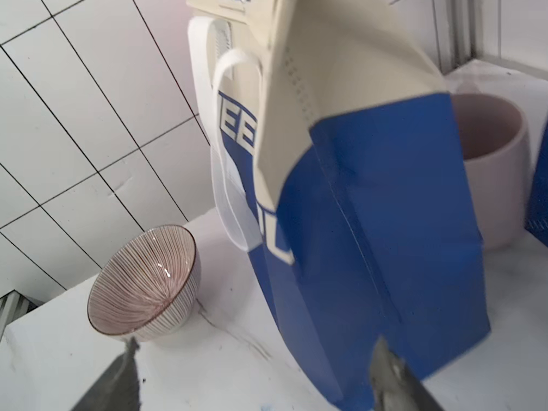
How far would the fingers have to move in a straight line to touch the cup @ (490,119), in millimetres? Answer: 289 mm
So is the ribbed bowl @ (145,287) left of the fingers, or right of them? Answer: left
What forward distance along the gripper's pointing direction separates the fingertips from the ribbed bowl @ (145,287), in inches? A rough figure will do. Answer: 9 in
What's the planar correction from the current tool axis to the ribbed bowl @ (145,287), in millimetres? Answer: left 117 mm, down 197 mm
